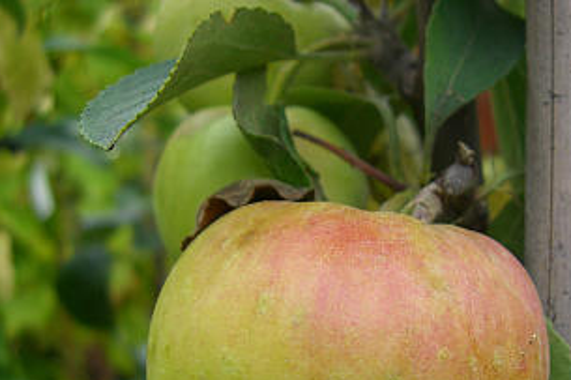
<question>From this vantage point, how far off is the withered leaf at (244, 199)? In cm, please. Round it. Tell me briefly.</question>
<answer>Somewhere near 26 centimetres.</answer>
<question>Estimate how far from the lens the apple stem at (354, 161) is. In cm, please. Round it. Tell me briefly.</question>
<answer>Roughly 28 centimetres.</answer>
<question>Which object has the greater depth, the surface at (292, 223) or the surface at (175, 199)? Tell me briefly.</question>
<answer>The surface at (175, 199) is the more distant one.</answer>
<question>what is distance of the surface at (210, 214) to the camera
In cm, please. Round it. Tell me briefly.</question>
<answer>It's about 27 centimetres away.</answer>
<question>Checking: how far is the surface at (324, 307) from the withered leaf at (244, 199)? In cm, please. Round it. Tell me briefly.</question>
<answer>Around 4 centimetres, point to point.</answer>
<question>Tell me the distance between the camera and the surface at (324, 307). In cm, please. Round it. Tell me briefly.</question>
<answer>I'd say 23 centimetres.</answer>
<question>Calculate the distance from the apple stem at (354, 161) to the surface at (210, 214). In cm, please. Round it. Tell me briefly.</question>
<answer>Close to 4 centimetres.</answer>
